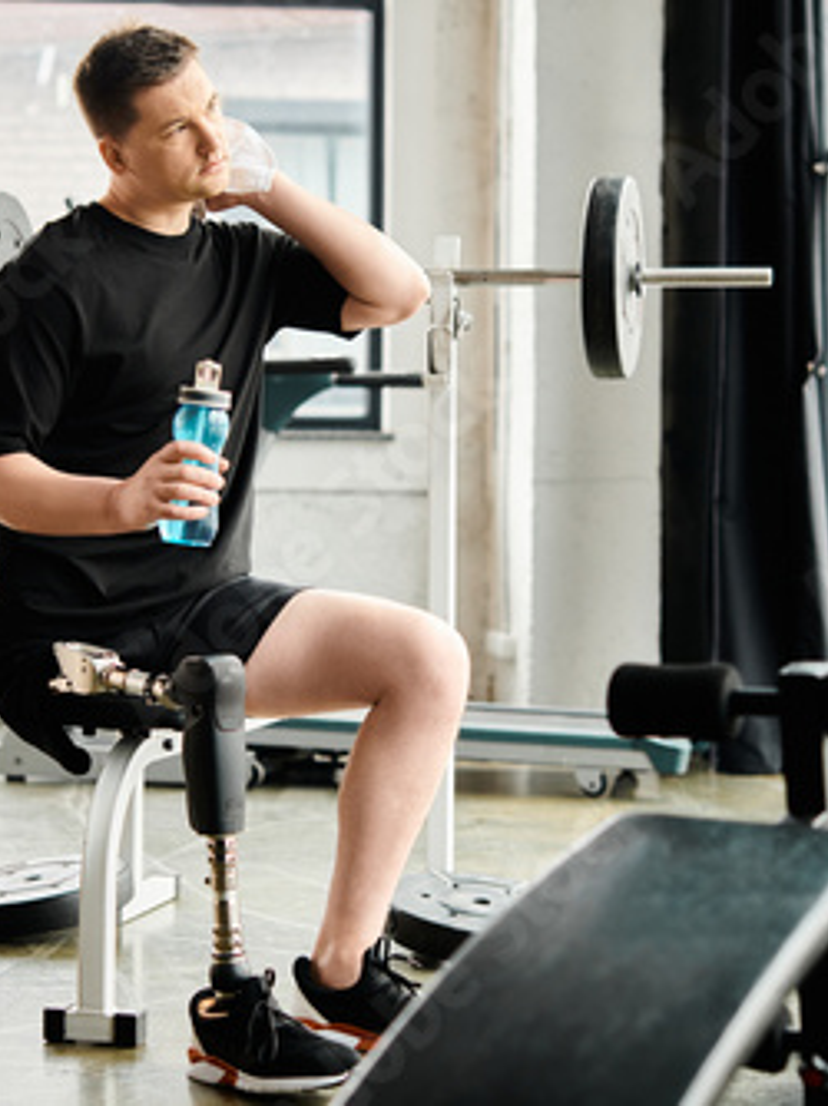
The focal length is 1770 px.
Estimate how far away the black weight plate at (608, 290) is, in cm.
221.7
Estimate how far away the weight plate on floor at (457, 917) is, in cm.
235.4
